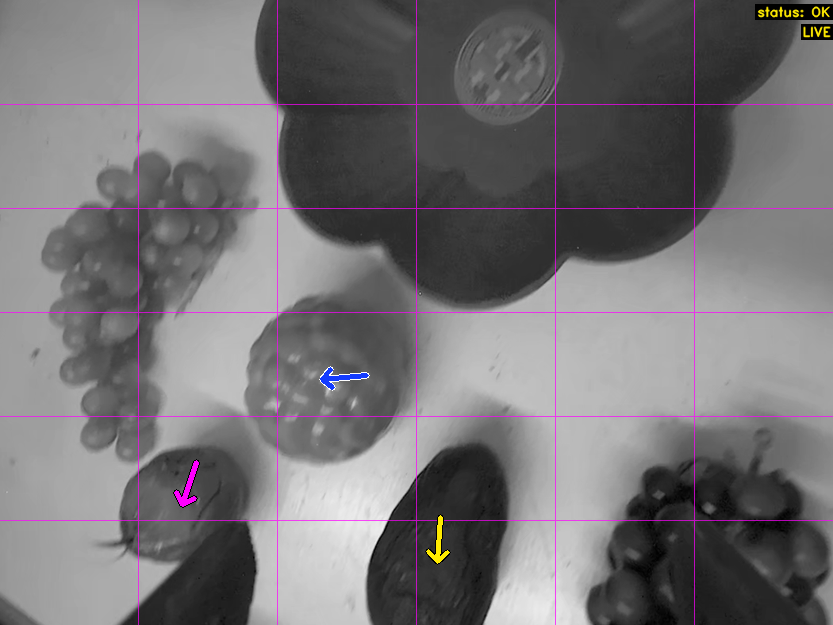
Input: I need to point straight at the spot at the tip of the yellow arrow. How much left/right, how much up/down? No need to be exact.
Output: 1 in left and 5 in down, then it's aligned.
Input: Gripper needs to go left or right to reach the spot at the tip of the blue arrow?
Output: Left, as far as I can tell.
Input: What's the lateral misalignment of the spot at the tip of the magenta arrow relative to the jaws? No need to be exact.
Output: It comes to 6 in left.
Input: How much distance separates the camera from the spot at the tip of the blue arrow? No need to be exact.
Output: Estimated at 10 in.
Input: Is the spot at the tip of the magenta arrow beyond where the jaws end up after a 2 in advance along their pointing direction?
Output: Yes
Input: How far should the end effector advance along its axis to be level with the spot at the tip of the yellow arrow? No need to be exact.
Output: Approximately 3 in.
